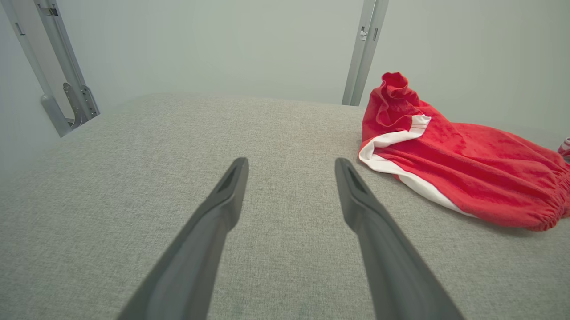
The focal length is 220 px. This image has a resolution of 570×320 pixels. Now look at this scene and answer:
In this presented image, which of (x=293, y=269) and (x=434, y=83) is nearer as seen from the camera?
(x=293, y=269)

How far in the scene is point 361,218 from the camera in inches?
2.94

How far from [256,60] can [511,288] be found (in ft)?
2.477

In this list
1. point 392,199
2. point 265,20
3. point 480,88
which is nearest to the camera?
point 392,199

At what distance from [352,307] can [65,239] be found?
0.253 meters

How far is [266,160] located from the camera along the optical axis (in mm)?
280

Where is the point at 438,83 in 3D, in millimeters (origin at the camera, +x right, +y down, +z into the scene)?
(538, -242, 738)

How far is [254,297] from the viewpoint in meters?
0.164

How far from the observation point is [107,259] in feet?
0.574

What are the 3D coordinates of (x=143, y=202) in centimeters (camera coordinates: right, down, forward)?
(-14.5, 5.1, 21.9)

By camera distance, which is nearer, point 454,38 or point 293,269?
point 293,269

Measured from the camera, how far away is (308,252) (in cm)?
19.1

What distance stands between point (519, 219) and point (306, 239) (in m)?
0.210

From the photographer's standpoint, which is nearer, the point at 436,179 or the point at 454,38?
the point at 436,179

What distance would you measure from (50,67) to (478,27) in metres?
1.404

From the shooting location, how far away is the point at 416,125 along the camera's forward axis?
0.275m

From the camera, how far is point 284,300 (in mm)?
164

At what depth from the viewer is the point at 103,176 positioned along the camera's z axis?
0.801ft

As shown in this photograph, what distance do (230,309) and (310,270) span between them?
0.068 metres

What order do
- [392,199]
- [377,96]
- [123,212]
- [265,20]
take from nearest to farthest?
[123,212] → [392,199] → [377,96] → [265,20]

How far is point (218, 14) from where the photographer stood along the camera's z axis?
652 mm

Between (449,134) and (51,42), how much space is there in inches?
44.95

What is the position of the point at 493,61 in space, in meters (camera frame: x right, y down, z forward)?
(0.695, -0.305, 0.684)
